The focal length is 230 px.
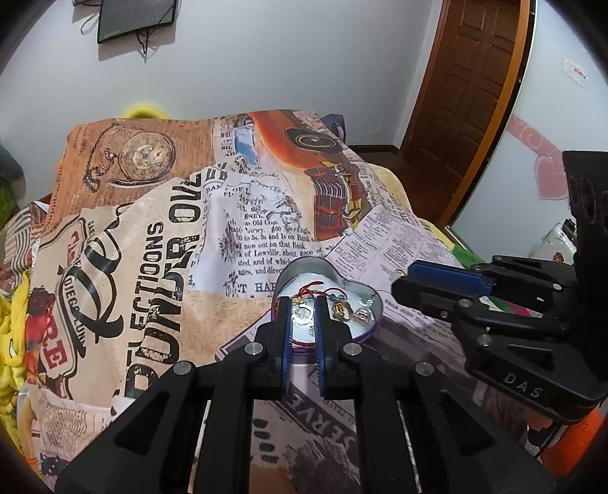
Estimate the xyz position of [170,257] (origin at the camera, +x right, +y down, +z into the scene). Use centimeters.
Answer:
(-15.0, 1.4, 22.9)

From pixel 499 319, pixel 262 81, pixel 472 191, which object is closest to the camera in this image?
pixel 499 319

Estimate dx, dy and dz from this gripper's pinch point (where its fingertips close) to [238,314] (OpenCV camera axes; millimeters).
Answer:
(-63, 32, 78)

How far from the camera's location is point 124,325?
155 millimetres

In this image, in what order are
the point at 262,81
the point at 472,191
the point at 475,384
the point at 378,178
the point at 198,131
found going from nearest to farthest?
the point at 475,384, the point at 378,178, the point at 198,131, the point at 472,191, the point at 262,81

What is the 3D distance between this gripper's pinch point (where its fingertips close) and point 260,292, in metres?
0.112

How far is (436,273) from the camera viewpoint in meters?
0.132

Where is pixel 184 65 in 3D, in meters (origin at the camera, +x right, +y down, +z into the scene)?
(-0.614, -0.916, 0.805)

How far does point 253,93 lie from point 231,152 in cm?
92.4

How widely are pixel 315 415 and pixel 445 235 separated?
133.1 cm

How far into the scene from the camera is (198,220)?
259 mm

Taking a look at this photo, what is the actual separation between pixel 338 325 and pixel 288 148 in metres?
0.538

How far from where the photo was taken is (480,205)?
3.155 ft

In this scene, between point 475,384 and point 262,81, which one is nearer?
point 475,384

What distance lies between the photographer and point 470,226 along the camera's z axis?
41.41 inches

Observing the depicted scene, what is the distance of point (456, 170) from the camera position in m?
1.514

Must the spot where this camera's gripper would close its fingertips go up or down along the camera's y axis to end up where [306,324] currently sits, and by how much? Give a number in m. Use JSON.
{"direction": "down", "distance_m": 0.033}

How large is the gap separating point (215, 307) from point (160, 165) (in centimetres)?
35.6

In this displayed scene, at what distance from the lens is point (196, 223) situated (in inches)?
10.13

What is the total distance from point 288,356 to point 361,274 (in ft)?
0.643

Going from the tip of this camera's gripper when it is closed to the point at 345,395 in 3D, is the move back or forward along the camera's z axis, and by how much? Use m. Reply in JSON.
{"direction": "back", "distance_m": 0.065}

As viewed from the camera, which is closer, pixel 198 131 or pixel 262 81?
pixel 198 131

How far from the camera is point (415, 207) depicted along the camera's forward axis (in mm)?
1529

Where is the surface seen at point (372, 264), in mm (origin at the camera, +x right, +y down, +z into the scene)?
(80, 24, 273)

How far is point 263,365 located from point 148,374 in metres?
0.114

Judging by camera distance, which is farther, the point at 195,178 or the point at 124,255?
the point at 195,178

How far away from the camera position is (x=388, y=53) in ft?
4.110
